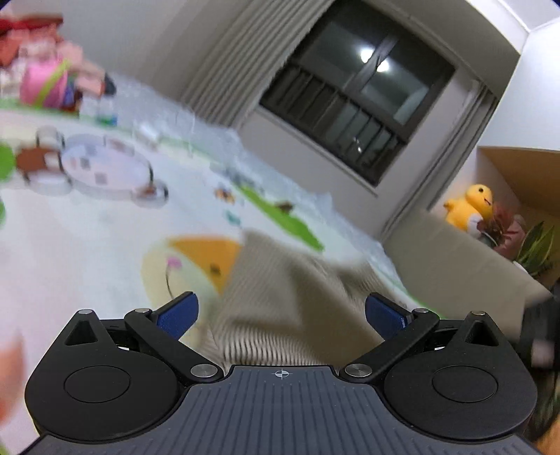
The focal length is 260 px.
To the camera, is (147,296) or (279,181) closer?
(147,296)

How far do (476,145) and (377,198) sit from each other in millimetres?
1049

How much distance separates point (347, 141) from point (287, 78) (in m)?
0.795

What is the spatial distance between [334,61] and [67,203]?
7.925 feet

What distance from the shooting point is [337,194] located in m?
2.184

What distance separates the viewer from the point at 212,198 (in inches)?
18.69

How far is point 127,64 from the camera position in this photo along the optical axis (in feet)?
4.016

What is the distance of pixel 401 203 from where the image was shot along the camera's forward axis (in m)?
2.075

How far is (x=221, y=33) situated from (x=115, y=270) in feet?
7.906

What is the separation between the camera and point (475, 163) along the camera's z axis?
3.871 feet

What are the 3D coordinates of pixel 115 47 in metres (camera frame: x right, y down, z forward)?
(-0.980, -1.088, 1.028)

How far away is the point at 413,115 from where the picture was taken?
1961 mm

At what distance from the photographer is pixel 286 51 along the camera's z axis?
180.9 cm

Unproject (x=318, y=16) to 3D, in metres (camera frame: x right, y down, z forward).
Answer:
(0.331, -1.838, 1.671)

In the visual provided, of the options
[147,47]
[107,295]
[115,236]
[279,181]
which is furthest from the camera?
[147,47]

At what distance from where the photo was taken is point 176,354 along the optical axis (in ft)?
0.212

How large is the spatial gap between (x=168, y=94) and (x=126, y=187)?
2.025 meters

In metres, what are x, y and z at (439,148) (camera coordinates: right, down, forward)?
(1.397, -0.715, 1.903)

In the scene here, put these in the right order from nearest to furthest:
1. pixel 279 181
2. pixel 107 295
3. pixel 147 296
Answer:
pixel 107 295 → pixel 147 296 → pixel 279 181

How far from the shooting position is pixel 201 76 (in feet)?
6.349

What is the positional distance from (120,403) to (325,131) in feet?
7.726

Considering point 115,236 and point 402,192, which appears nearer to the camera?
point 115,236
